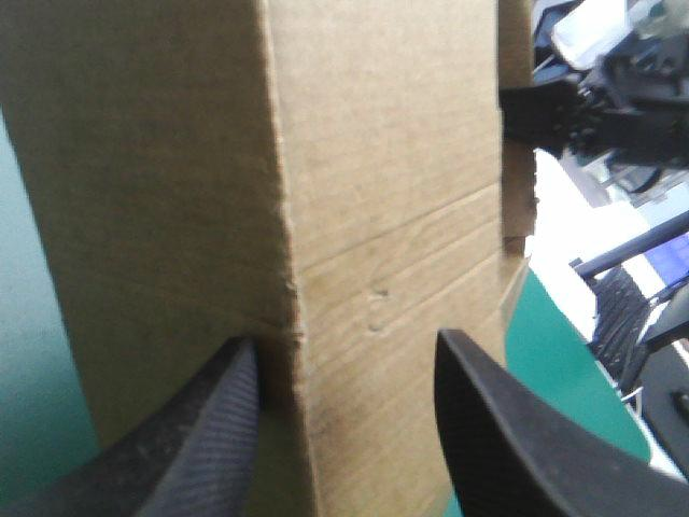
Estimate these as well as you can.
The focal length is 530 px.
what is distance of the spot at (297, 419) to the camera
Around 4.7 inches

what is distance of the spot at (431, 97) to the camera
Around 6.2 inches

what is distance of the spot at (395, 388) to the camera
Around 6.0 inches

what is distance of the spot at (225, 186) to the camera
Around 4.4 inches

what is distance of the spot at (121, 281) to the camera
Around 5.8 inches

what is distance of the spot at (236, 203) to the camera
Around 4.4 inches

